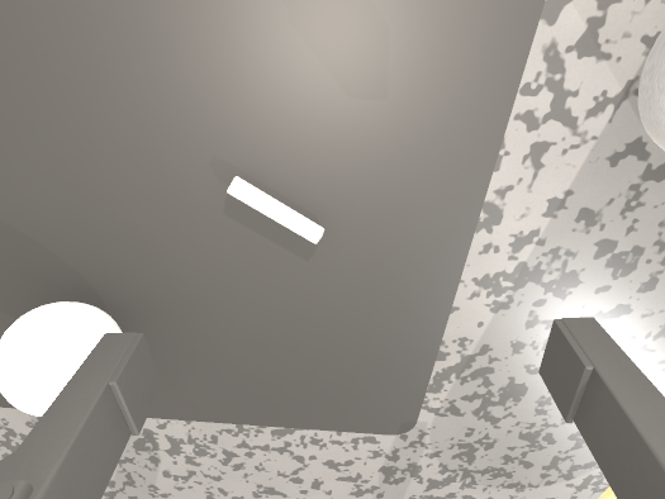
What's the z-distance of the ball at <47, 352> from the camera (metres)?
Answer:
Around 0.15 meters
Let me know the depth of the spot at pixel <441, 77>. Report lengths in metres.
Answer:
Around 0.13 meters
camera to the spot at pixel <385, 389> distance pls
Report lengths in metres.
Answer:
Around 0.20 meters
